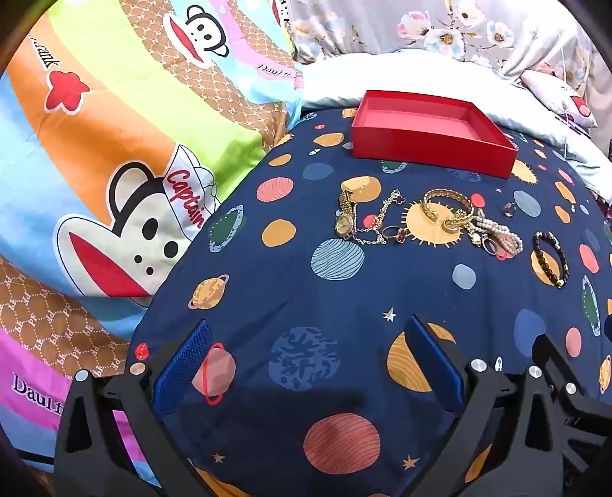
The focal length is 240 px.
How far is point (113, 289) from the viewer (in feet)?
0.59

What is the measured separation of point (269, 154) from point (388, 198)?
22.4 centimetres

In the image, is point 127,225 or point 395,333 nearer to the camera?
point 395,333

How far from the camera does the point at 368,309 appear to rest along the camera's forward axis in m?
0.17

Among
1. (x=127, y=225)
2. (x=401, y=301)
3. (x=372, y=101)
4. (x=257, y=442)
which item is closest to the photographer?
(x=257, y=442)

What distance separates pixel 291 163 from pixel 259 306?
22.8cm

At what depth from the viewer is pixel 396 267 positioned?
0.19 m

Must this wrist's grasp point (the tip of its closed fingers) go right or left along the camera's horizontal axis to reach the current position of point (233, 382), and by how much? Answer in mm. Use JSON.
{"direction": "left", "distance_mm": 54}

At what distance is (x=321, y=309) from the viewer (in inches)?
7.03

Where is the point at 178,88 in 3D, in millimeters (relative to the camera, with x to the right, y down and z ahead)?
(-207, -258, 274)

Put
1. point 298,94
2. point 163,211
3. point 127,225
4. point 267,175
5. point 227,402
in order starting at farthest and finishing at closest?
point 298,94, point 267,175, point 163,211, point 127,225, point 227,402

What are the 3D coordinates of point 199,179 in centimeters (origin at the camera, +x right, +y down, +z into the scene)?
(-13.6, -8.7, 26.8)

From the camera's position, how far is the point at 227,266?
22.2cm

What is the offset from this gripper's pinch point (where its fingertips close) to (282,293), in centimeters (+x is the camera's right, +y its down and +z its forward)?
(-2.0, 0.3, 6.3)

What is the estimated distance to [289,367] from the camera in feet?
0.50

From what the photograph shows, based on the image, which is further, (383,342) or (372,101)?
(372,101)

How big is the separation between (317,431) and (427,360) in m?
0.09

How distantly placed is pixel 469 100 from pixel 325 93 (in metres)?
0.37

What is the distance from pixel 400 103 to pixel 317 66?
1.941 ft

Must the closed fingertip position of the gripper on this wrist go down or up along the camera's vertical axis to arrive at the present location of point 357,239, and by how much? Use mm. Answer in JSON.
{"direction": "up", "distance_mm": 43}

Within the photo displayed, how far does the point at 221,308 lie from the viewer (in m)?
0.19

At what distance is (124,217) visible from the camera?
7.92 inches

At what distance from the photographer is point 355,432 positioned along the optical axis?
11.3 cm

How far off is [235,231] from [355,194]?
0.14 m

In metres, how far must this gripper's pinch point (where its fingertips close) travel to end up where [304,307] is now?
0.05

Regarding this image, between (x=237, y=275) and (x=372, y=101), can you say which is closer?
(x=237, y=275)

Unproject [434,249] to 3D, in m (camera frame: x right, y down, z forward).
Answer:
(0.118, 0.001, 0.196)
